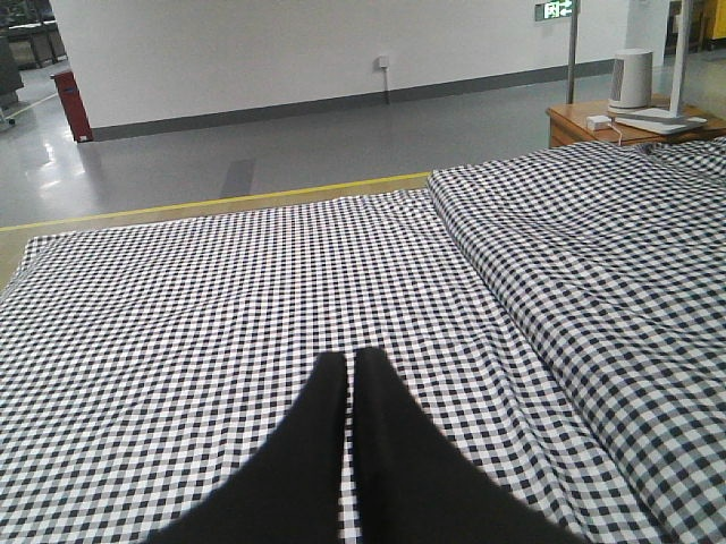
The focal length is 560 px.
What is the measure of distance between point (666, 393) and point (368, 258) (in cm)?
63.1

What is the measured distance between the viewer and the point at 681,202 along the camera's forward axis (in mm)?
1002

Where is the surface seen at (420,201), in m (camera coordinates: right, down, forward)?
(0.176, -0.118, 1.385)

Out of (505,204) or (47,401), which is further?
(505,204)

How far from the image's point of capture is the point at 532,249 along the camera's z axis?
950 millimetres

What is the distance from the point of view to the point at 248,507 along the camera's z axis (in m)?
0.065

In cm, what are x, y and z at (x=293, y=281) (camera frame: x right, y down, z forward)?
(-10.9, 6.4, 109.6)

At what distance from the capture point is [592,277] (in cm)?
84.4

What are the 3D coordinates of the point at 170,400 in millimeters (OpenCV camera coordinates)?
(-257, 219, 815)

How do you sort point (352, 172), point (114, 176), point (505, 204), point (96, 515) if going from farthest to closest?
1. point (114, 176)
2. point (352, 172)
3. point (505, 204)
4. point (96, 515)

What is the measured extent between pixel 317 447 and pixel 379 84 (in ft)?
15.532

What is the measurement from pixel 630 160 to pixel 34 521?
3.996ft

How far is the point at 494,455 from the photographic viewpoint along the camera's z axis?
2.171ft

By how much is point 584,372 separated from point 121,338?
0.746 m

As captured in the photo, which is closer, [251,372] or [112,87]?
[251,372]

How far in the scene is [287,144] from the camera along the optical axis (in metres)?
3.907

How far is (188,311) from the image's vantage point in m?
1.043

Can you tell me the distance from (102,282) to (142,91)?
12.355 ft

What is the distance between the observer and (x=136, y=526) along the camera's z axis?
2.068 ft

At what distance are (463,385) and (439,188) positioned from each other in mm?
646

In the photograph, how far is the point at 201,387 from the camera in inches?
32.89

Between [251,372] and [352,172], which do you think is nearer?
[251,372]

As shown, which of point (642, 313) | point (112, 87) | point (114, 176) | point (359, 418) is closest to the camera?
point (359, 418)
